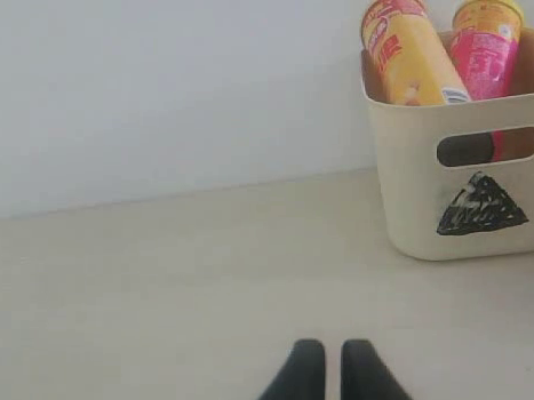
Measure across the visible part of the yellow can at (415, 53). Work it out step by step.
Real span ≈ 6.0 cm
Endpoints: (379, 72), (440, 42)
Span in the image = √((440 - 379)² + (72 - 42)²) = 68 px
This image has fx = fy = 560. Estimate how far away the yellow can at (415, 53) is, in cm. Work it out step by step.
Depth = focal length × real span / span in the image = 560 × 6.0 / 68 = 49.4 cm
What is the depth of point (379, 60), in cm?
52.7
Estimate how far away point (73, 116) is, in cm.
62.6
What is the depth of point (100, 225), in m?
0.649
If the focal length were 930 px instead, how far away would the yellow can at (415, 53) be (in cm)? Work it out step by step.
Depth = focal length × real span / span in the image = 930 × 6.0 / 68 = 82.1 cm
